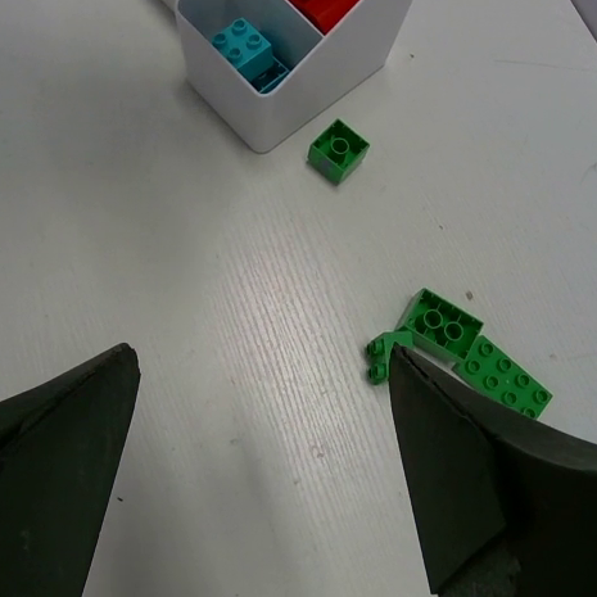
Q: If this photo were rotated 180 degrees, would the green brick at x=487, y=370 end up right of centre?
a. yes
b. no
A: b
Q: If the green brick at x=487, y=370 slid into the dark green lego at x=339, y=149, which way would the dark green lego at x=339, y=149 get knocked from the camera's view, right or left?
a. right
b. left
A: b
